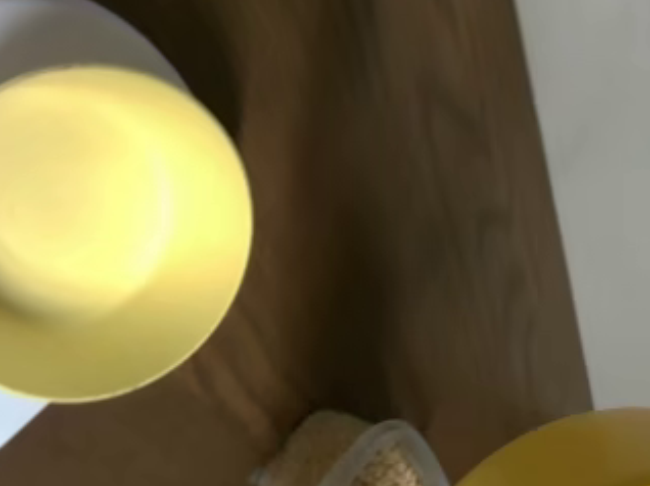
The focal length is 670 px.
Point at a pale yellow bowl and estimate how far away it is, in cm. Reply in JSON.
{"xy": [76, 221], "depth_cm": 26.0}
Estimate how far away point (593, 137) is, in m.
0.538
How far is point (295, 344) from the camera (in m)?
0.440
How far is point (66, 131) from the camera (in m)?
0.240
